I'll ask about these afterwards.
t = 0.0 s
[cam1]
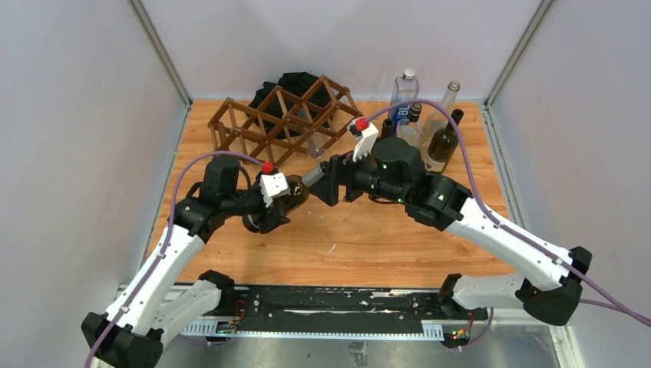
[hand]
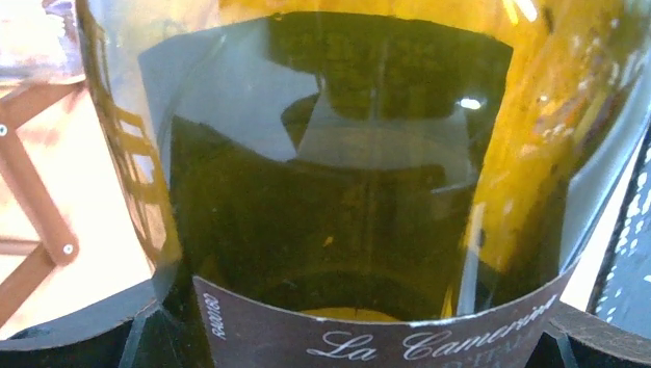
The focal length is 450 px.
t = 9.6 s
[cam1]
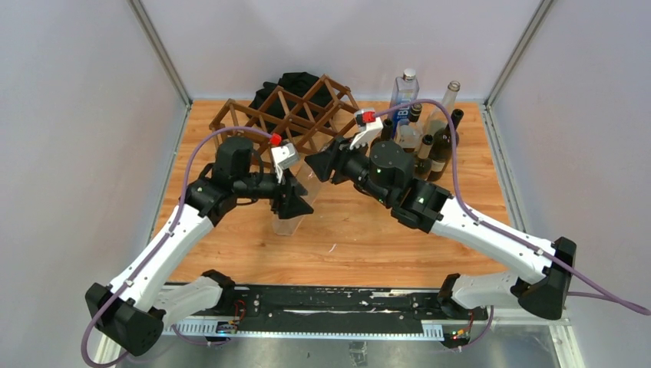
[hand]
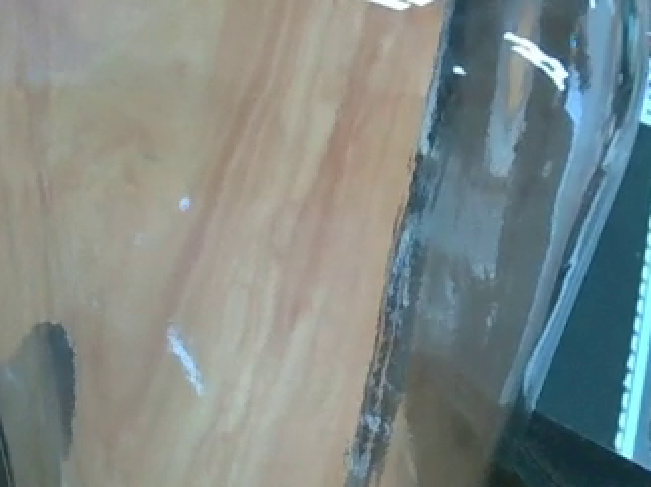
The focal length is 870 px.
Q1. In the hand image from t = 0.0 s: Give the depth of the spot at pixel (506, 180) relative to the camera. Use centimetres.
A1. Approximately 6.0 centimeters

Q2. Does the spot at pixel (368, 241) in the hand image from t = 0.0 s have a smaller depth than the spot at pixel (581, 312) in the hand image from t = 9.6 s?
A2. Yes

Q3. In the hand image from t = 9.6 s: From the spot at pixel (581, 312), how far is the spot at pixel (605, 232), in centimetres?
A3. Approximately 5.2 centimeters

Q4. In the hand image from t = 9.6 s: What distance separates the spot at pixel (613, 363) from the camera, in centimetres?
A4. Approximately 48.0 centimeters

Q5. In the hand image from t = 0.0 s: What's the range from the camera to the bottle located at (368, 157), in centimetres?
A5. Approximately 6.2 centimeters

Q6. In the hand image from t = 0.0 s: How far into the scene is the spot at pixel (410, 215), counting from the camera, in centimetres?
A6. Approximately 6.4 centimeters

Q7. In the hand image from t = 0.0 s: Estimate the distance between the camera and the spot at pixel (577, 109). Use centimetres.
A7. Approximately 6.1 centimeters

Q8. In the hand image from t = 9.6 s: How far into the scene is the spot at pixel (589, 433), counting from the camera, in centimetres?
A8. Approximately 46.2 centimeters

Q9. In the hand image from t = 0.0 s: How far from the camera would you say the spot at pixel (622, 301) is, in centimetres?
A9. Approximately 29.9 centimeters

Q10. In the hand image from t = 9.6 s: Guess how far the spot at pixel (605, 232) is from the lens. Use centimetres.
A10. Approximately 50.3 centimeters

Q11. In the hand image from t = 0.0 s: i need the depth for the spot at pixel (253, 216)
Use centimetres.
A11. Approximately 6.5 centimeters

